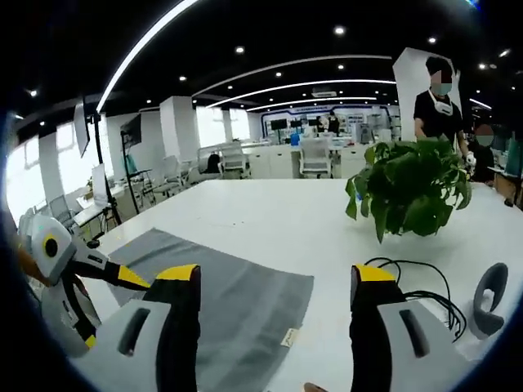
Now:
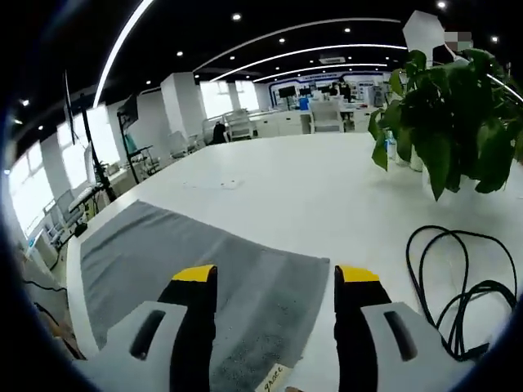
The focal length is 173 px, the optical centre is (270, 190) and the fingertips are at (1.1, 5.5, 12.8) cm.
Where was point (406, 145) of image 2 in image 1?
[366, 207]
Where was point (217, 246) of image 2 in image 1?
[244, 271]
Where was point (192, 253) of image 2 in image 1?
[222, 276]
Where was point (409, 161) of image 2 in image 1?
[367, 217]
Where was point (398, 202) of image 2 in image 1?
[359, 243]
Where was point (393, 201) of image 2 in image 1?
[355, 242]
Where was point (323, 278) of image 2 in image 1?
[309, 290]
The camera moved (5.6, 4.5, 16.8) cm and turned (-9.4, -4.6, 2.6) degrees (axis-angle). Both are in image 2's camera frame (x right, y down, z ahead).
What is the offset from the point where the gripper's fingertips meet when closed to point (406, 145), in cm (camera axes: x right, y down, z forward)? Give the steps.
In image 1: (366, 207)
Lens distortion: too large to triangulate
Depth by eye ≈ 20.8 cm
Right of the camera ≈ 22.0 cm
Down from the camera ≈ -7.2 cm
From the fingertips = (right, down, depth) - fingertips = (22.0, -7.2, 20.8) - (1.1, 5.5, 12.8) = (20.9, -12.7, 8.0) cm
Would closing now pinch that exact spot? no
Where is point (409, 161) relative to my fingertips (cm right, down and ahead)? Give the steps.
In image 1: (367, 217)
Lens distortion: too large to triangulate
Depth by eye ≈ 21.7 cm
Right of the camera ≈ 23.4 cm
Down from the camera ≈ -4.9 cm
From the fingertips = (right, down, depth) - fingertips = (23.4, -4.9, 21.7) - (1.1, 5.5, 12.8) = (22.3, -10.4, 8.9) cm
Would closing now pinch that exact spot? no
